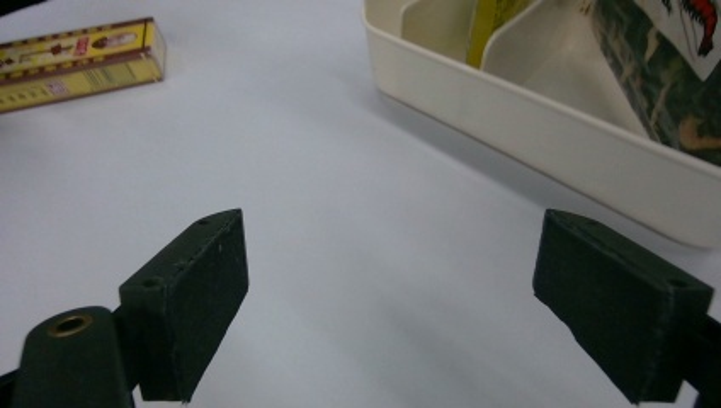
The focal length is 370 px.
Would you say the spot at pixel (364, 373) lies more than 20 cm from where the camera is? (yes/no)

no

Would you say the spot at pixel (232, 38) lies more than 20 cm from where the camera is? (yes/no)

yes

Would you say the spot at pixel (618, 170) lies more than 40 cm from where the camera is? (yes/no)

no

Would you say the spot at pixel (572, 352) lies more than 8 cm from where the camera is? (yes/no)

yes

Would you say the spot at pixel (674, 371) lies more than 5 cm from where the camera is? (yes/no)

yes

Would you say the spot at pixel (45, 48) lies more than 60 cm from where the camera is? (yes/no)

no

